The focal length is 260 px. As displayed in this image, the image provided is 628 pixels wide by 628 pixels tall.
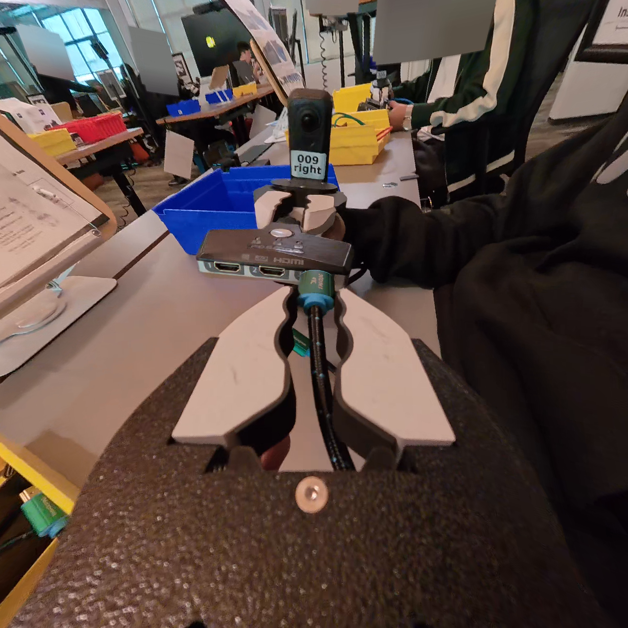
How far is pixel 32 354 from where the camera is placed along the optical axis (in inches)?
15.61

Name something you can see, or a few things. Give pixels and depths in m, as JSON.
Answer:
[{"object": "table", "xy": [142, 343], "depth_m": 0.383}, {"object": "switch", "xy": [275, 253], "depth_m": 0.155}, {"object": "document stand", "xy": [44, 217], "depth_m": 0.395}, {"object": "yellow bin", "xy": [30, 574], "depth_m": 0.210}, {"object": "blue bin", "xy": [203, 217], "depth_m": 0.447}, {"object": "green plug", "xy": [314, 282], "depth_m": 0.139}]

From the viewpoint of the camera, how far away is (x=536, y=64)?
819 millimetres

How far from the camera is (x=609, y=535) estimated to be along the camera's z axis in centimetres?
17.0

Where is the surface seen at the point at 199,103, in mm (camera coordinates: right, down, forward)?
(-1350, -2482, 3111)

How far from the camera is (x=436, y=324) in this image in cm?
32.5

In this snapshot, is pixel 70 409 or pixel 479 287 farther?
pixel 70 409

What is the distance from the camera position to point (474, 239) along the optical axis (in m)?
0.35

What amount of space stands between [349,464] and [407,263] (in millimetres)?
305

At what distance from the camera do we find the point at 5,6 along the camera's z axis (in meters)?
4.00

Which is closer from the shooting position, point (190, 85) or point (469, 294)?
point (469, 294)

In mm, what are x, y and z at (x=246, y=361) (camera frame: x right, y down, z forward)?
(-21, 15, 83)

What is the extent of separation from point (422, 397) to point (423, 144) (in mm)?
1292

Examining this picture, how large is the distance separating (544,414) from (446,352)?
0.335ft

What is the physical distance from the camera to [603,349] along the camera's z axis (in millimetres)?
190

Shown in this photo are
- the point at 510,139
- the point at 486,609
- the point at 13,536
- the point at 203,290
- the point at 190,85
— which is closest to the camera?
the point at 486,609

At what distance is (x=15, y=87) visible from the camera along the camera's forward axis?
4030mm

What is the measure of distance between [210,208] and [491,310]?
0.58 metres
